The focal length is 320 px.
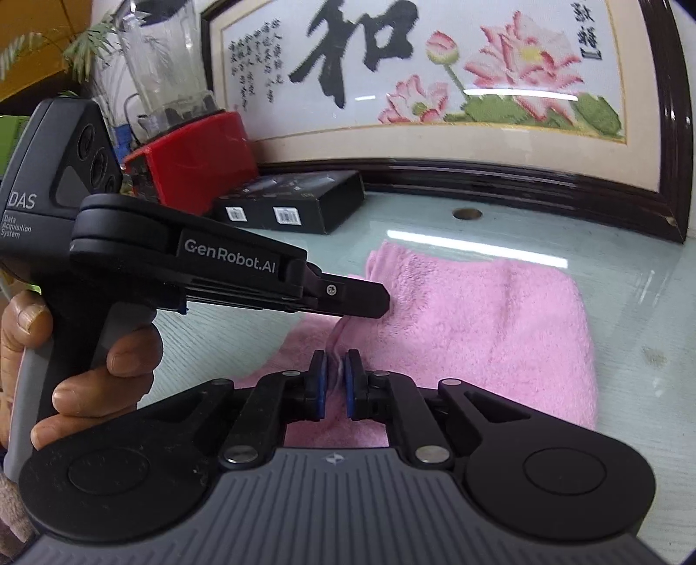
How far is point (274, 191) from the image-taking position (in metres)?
0.40

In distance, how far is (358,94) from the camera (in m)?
0.41

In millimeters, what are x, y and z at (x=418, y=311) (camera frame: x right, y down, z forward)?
(46, 15, 182)

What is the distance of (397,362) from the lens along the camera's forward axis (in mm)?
161

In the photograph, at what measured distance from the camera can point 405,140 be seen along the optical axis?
39.8cm

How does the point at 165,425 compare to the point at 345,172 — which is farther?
the point at 345,172

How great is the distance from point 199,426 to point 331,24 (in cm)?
53.4

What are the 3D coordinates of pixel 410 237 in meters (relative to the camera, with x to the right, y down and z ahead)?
(0.077, -0.049, 0.330)

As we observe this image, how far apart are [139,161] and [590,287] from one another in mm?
575

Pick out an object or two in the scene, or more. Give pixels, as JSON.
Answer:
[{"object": "towel", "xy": [478, 321]}]

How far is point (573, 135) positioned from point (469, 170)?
0.14 meters

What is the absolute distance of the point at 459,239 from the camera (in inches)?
12.14

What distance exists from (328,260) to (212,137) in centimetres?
29.8

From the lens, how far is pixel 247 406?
7.4cm

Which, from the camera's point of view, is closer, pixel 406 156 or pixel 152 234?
pixel 152 234

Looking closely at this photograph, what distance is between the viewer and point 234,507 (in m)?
0.04

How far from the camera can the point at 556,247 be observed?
261mm

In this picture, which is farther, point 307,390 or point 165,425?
point 307,390
